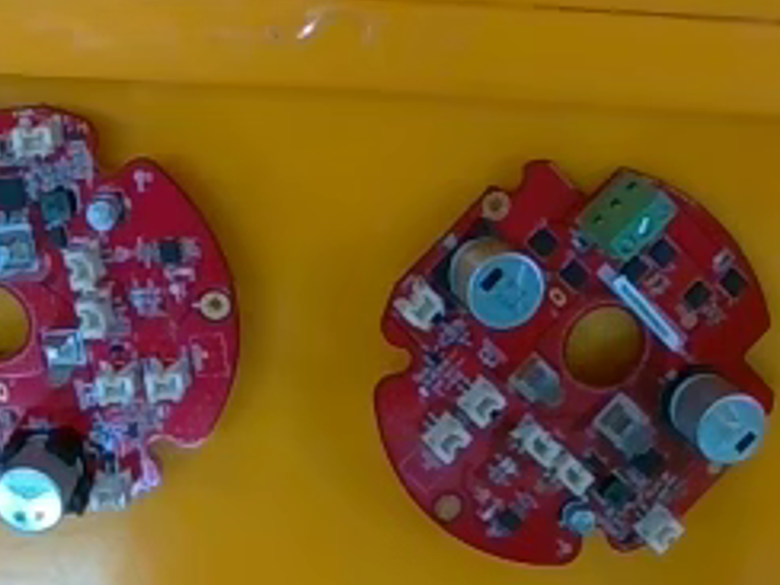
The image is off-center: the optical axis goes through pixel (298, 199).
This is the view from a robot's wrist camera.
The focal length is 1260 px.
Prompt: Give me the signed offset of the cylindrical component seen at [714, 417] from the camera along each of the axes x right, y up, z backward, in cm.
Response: (8.9, -4.7, -26.9)

